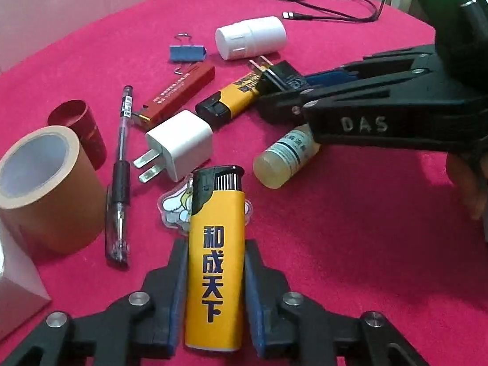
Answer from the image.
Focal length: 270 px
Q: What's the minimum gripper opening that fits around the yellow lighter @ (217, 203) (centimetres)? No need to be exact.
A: Around 2 centimetres.
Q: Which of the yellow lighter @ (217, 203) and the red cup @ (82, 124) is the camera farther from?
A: The red cup.
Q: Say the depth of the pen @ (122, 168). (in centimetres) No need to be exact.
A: Around 15 centimetres.
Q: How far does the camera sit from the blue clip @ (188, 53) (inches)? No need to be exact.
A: Around 9 inches.
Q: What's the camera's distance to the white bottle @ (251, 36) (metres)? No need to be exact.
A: Around 0.21 metres.
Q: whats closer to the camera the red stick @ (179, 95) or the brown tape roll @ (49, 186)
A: The brown tape roll.
